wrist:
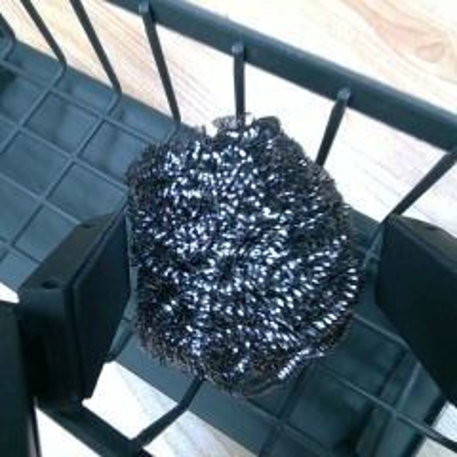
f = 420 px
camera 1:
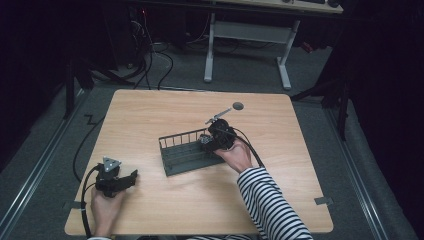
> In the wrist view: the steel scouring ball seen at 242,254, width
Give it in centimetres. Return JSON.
{"value_cm": 4.4}
